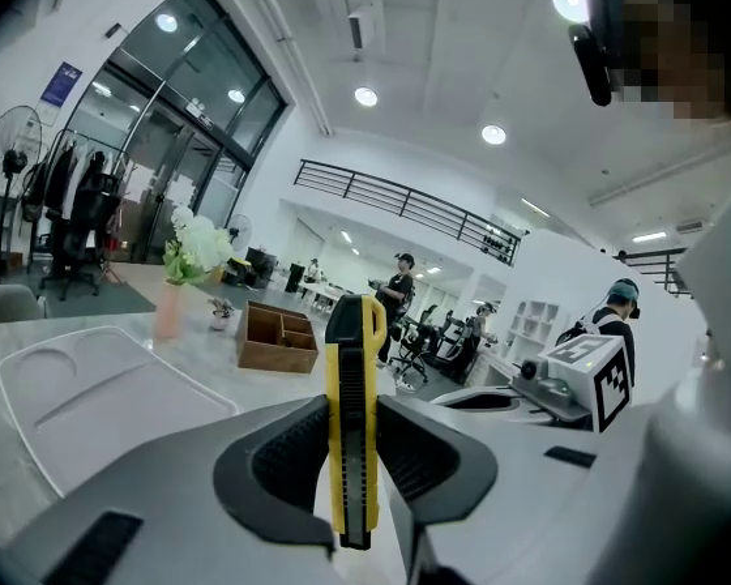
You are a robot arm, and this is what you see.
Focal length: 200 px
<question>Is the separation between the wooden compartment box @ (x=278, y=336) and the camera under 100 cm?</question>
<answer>yep</answer>
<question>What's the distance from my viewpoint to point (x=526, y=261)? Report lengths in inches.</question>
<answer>144.3 in</answer>
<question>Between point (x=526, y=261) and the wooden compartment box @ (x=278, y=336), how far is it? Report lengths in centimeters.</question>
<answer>496.6 cm</answer>
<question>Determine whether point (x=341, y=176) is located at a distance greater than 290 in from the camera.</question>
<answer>nope</answer>
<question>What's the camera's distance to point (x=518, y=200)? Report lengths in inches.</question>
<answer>172.8 in</answer>
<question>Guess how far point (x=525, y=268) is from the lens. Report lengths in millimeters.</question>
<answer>3605 mm</answer>
